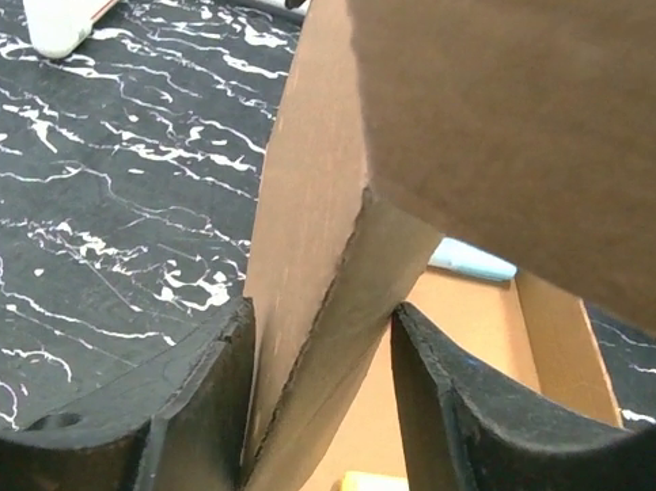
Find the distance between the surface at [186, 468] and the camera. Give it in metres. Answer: 0.08 metres from the camera.
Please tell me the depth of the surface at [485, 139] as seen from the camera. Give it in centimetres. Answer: Estimated at 8 centimetres.
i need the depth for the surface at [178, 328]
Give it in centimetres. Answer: Roughly 33 centimetres from the viewpoint.
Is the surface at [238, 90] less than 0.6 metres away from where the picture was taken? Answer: yes
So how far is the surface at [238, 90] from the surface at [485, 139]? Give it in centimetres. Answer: Approximately 45 centimetres.
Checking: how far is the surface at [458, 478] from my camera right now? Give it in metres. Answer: It's roughly 0.08 metres from the lens.
